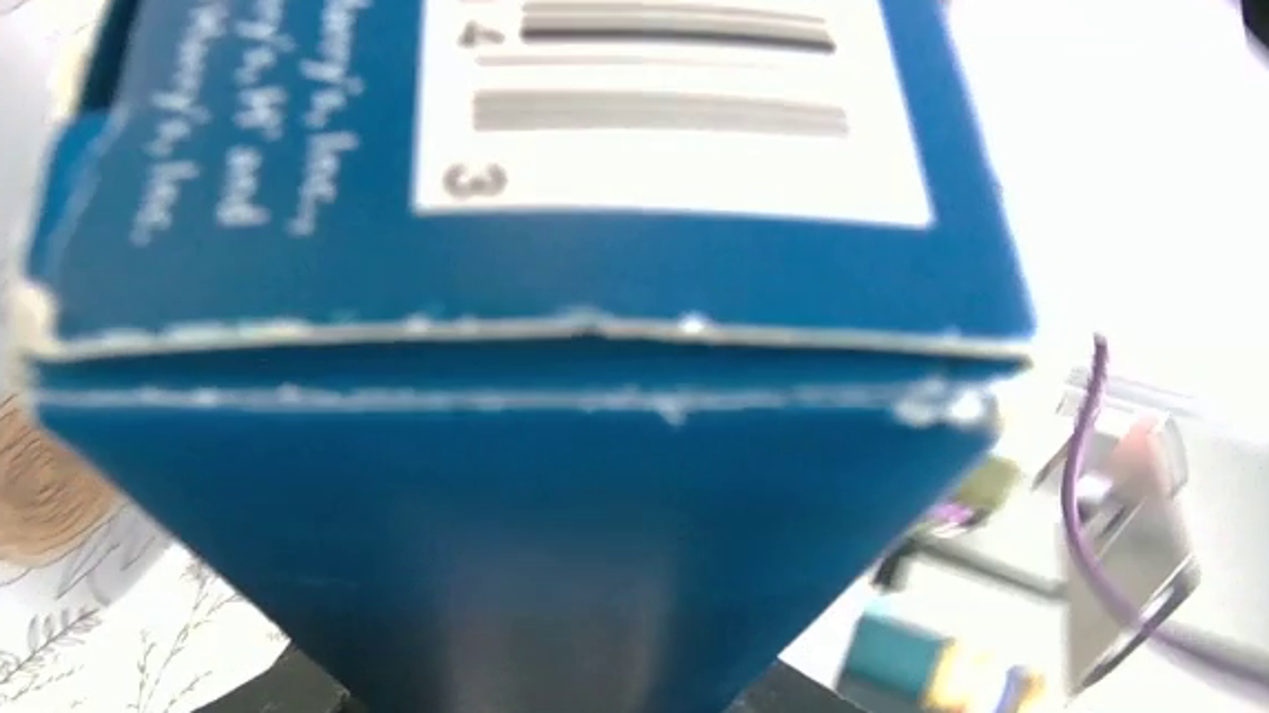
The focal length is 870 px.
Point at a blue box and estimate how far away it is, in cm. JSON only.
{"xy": [539, 302], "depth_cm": 3.9}
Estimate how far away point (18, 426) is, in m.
0.172
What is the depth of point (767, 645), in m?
0.067
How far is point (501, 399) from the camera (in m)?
0.039
